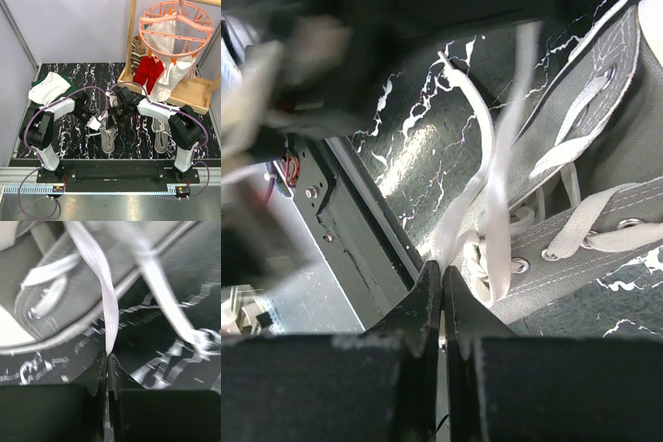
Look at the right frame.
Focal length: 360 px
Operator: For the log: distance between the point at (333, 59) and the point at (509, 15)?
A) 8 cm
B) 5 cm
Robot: A) 8 cm
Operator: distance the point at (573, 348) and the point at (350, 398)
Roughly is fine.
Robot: 2 cm
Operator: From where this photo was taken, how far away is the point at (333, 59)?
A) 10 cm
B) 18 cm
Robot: A) 10 cm
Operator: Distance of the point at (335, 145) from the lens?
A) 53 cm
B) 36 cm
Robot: B) 36 cm
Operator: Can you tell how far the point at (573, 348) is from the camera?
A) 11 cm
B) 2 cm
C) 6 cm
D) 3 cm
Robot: D) 3 cm
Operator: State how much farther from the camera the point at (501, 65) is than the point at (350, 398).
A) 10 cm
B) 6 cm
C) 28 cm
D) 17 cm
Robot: D) 17 cm
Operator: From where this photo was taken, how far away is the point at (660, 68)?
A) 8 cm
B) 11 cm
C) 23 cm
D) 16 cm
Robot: B) 11 cm
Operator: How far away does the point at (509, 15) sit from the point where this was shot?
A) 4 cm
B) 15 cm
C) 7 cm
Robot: B) 15 cm
